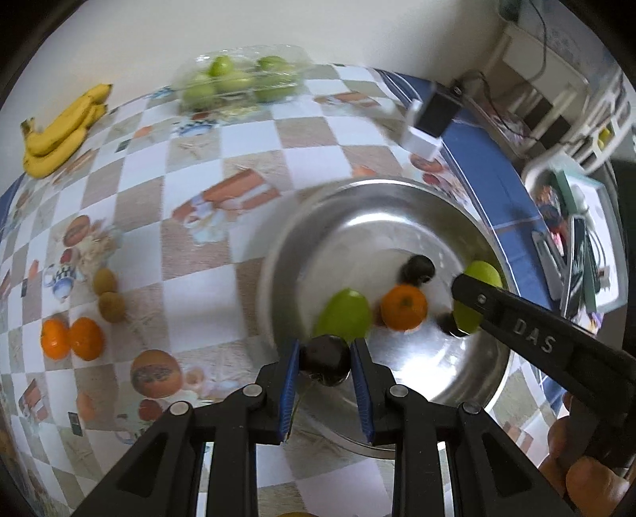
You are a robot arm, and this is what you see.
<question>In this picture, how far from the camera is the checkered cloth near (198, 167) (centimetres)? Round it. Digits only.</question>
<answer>22</answer>
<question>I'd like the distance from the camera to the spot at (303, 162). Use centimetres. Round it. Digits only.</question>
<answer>24</answer>
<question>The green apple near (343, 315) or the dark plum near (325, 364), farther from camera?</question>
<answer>green apple</answer>
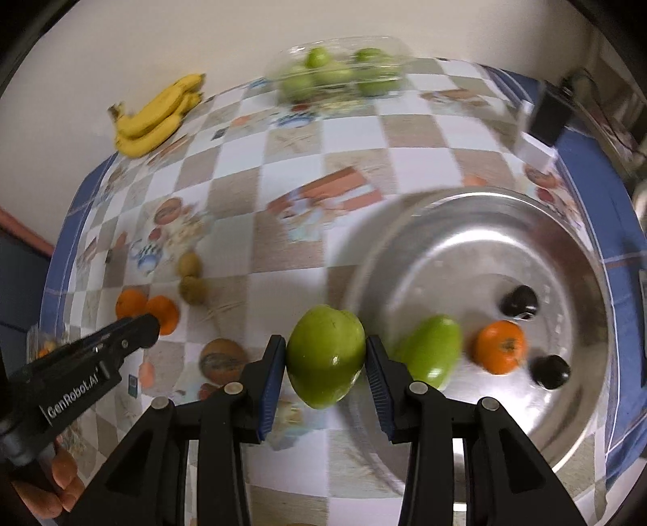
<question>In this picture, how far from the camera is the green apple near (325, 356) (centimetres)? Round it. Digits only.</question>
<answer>10</answer>
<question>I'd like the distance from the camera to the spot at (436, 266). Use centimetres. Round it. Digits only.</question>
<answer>17</answer>
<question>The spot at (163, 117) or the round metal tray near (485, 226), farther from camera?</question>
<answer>spot at (163, 117)</answer>
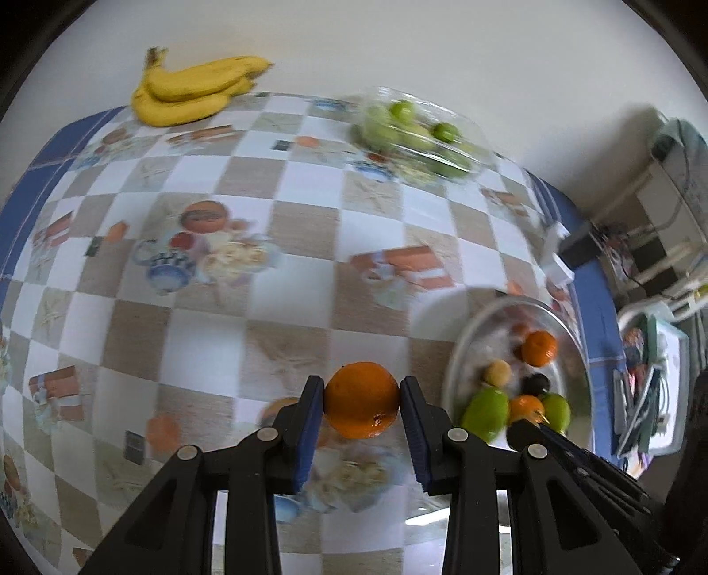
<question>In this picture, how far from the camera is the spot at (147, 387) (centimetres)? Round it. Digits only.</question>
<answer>16</answer>
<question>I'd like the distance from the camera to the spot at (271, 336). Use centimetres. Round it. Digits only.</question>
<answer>20</answer>
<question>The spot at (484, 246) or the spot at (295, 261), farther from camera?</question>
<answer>spot at (484, 246)</answer>
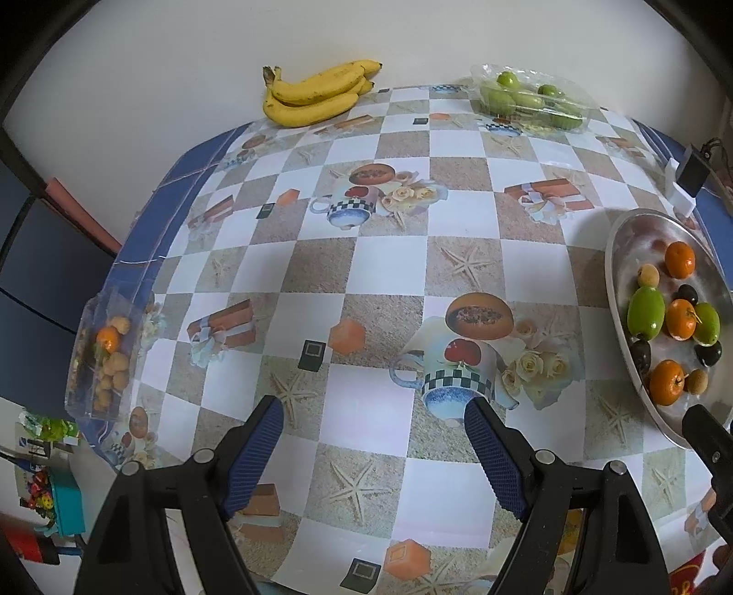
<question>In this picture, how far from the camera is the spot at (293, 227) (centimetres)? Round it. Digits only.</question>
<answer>29</answer>
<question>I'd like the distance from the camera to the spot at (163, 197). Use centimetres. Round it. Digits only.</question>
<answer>45</answer>
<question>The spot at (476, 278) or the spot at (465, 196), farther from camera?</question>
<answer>spot at (465, 196)</answer>
